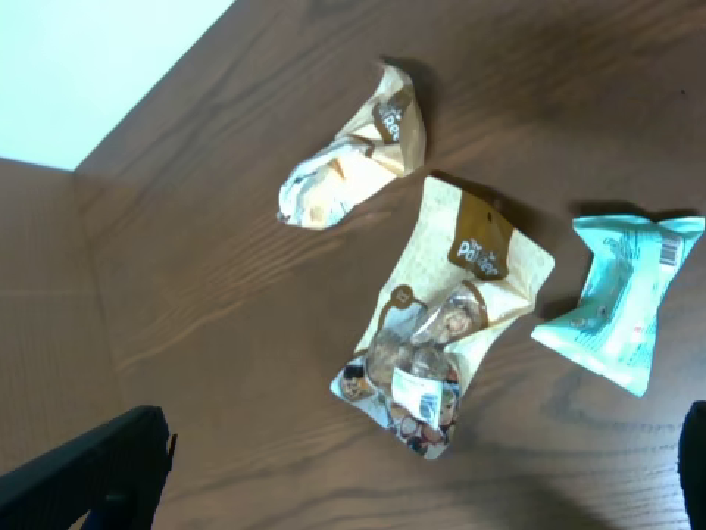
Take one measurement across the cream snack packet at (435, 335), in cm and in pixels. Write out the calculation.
Physical size ≈ 20.6 cm
Edges: (390, 430), (495, 211)
Size in the image = √((495 - 390)² + (430 - 211)²) = 243 px
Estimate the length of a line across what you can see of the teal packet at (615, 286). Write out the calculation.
Physical size ≈ 11.2 cm
Edges: (586, 367), (641, 218)
Size in the image = √((641 - 586)² + (367 - 218)²) = 159 px
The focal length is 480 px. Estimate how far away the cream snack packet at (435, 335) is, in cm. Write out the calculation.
Distance from the camera = focal length × physical size / size in the image = 480 × 20.6 / 243 = 40.7 cm
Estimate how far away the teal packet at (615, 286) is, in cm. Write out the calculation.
Distance from the camera = focal length × physical size / size in the image = 480 × 11.2 / 159 = 33.8 cm
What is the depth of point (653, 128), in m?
0.352
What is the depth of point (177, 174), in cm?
63.4
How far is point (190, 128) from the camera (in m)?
0.624
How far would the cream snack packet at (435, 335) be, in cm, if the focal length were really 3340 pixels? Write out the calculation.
Distance from the camera = focal length × physical size / size in the image = 3340 × 20.6 / 243 = 283.1 cm
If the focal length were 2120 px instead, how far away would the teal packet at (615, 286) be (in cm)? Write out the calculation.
Distance from the camera = focal length × physical size / size in the image = 2120 × 11.2 / 159 = 149.3 cm
